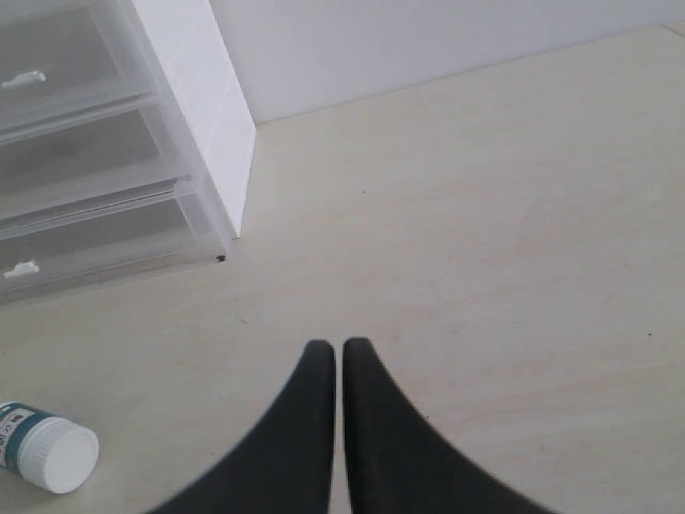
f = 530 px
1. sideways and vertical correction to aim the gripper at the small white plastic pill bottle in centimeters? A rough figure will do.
16 cm to the left, 14 cm down
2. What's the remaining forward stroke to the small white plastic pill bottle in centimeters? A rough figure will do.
14 cm
